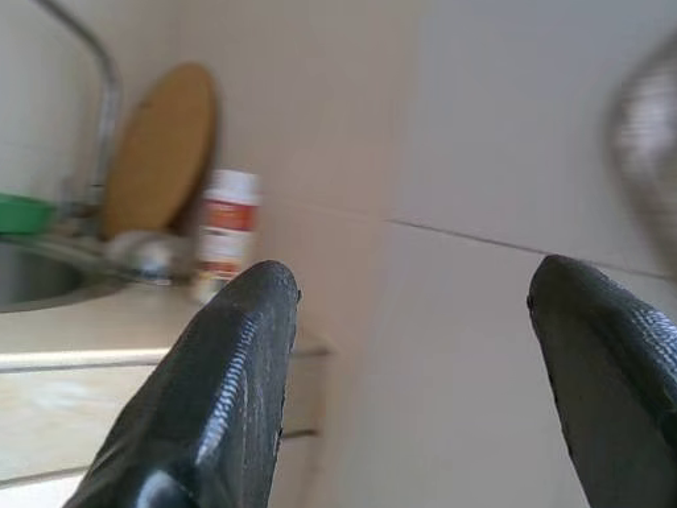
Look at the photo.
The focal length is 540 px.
Operator: depth from camera for the surface at [176, 34]
Report lengths in centimetres.
Robot: 87.2 centimetres
Operator: depth from camera for the surface at [640, 374]
Report lengths in centimetres.
Robot: 6.1 centimetres
Operator: depth from camera for the surface at [426, 227]
Report lengths in centimetres.
Robot: 43.9 centimetres
Operator: depth from camera for the surface at [382, 335]
Report lengths in centimetres.
Robot: 46.6 centimetres
Operator: depth from camera for the surface at [77, 23]
Report lengths in centimetres.
Robot: 79.5 centimetres
Operator: depth from camera for the surface at [172, 263]
Report lengths in centimetres.
Robot: 59.9 centimetres
